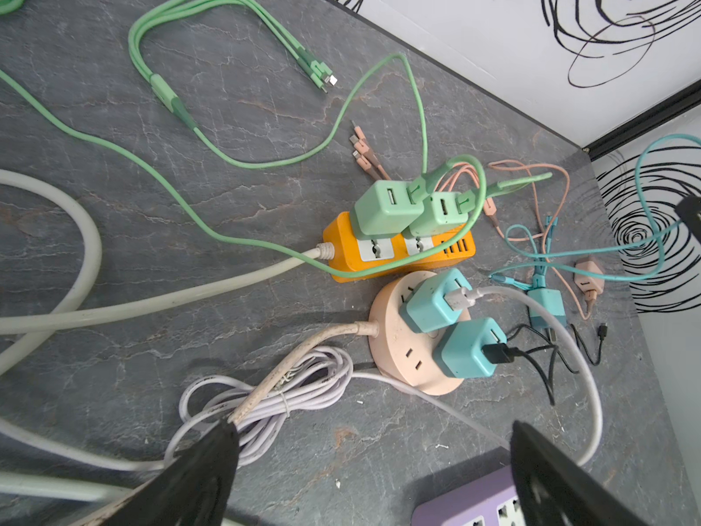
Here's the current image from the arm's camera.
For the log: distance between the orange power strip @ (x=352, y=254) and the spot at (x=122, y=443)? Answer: About 17.2 centimeters.
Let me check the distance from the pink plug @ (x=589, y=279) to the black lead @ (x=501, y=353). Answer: About 34.8 centimeters.
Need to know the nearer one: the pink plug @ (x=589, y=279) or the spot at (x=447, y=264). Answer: The spot at (x=447, y=264).
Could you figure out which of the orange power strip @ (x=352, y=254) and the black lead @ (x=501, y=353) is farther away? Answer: The orange power strip.
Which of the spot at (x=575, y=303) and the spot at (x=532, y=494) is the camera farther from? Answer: The spot at (x=575, y=303).
